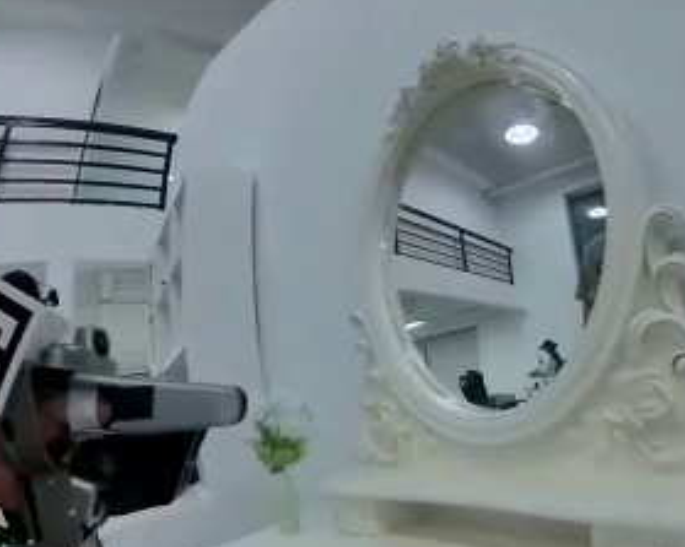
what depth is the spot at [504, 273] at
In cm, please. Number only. 62.0
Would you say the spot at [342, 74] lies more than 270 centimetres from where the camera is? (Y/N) N.
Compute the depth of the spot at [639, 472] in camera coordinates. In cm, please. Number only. 31.0
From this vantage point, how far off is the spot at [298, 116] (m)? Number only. 1.417
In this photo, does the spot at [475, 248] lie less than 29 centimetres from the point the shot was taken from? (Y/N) N.
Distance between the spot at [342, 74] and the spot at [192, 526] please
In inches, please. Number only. 57.4
